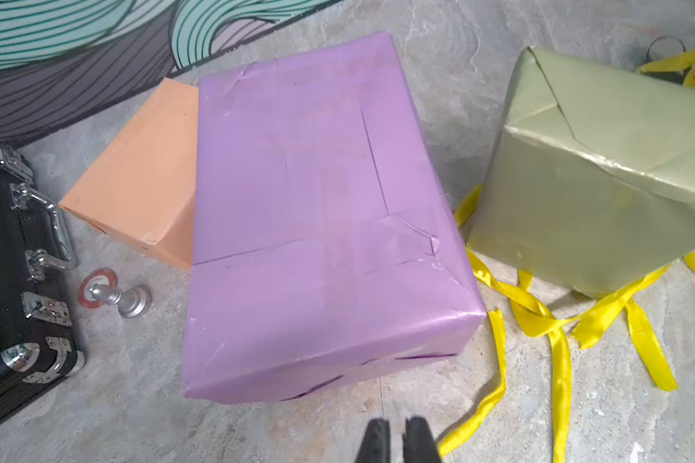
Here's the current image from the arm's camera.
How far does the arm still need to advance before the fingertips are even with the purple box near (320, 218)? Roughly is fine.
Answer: The purple box: 14 cm.
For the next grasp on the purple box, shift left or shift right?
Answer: I'm going with left.
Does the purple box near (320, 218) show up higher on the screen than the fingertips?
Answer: Yes.
